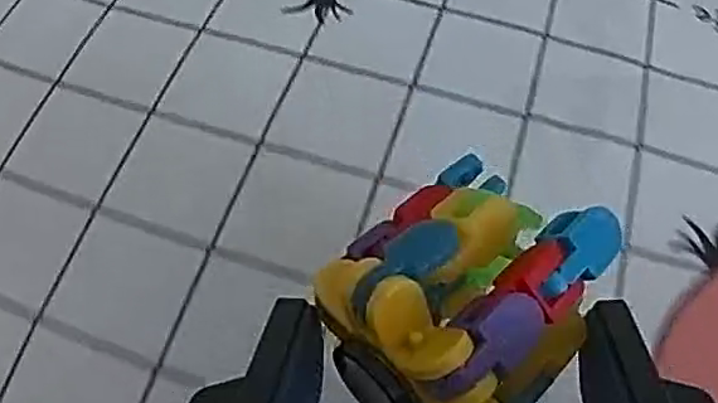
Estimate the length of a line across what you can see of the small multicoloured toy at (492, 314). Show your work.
Actual size ≈ 3.4 cm
Edge pixels: (383, 221), (559, 372)
Size in pixels = √((559 - 383)² + (372 - 221)²) = 232 px
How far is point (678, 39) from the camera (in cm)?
21.7
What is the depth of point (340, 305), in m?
0.11
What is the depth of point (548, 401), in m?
0.15
